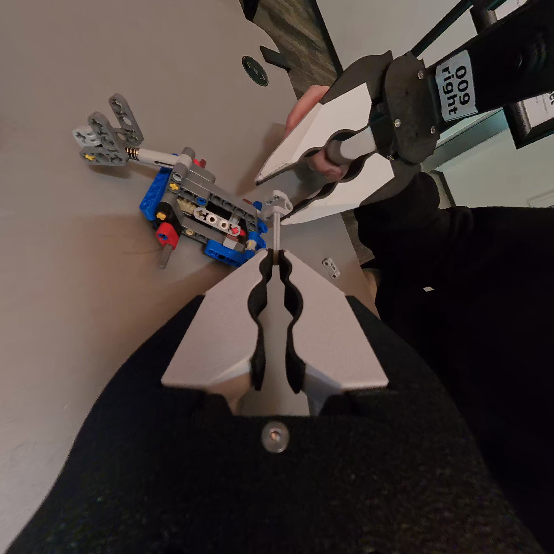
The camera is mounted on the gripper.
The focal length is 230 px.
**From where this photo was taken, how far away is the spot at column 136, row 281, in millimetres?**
roughly 136 millimetres

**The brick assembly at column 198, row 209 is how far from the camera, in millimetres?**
roughly 146 millimetres

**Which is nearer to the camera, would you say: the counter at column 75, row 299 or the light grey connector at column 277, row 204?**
the counter

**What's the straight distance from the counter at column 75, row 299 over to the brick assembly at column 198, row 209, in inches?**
roughly 3.2 inches

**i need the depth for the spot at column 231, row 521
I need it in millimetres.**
roughly 39 millimetres

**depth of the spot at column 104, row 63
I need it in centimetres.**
roughly 15.7 centimetres

